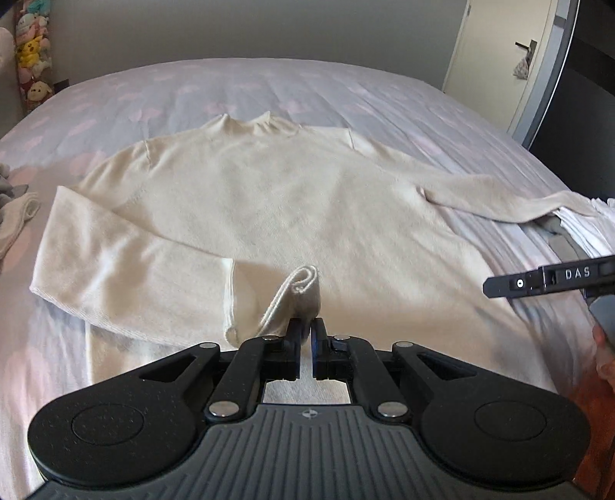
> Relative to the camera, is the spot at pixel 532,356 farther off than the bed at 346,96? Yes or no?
no
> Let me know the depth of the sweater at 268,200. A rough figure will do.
approximately 12 inches
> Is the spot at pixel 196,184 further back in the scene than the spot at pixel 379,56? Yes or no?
no
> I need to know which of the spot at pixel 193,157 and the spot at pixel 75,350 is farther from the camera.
the spot at pixel 193,157
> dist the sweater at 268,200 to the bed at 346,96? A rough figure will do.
approximately 20 inches
